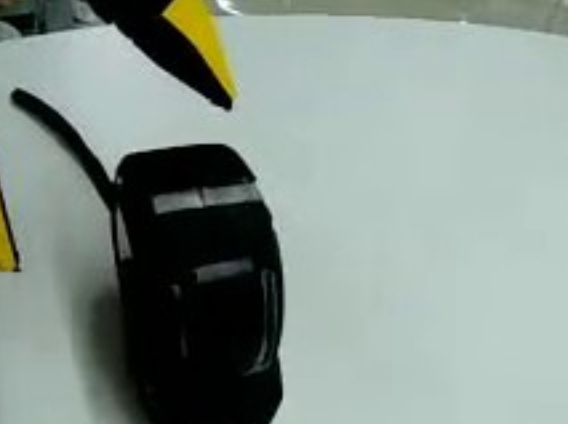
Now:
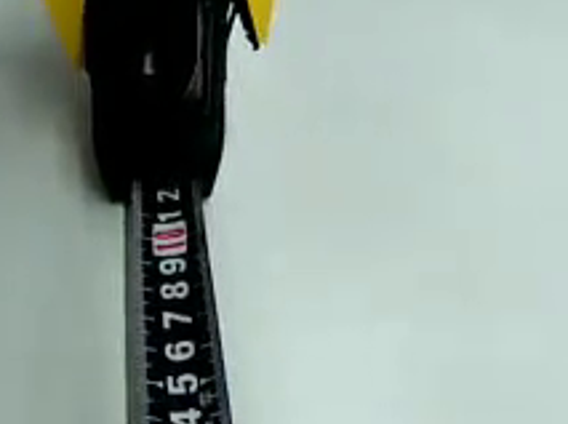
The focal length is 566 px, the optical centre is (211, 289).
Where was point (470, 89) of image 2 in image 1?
[443, 230]
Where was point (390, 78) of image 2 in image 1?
[372, 234]
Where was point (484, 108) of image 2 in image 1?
[459, 251]
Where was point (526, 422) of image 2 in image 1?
out of view
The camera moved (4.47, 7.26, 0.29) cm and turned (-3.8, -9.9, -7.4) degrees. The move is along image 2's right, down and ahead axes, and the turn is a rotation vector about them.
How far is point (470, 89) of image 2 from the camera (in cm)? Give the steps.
Match in image 1: (443, 230)
Lens distortion: too large to triangulate
Depth ~ 25.8 cm
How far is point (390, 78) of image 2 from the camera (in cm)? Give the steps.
Match in image 1: (372, 234)
Lens distortion: too large to triangulate
Depth ~ 25.7 cm
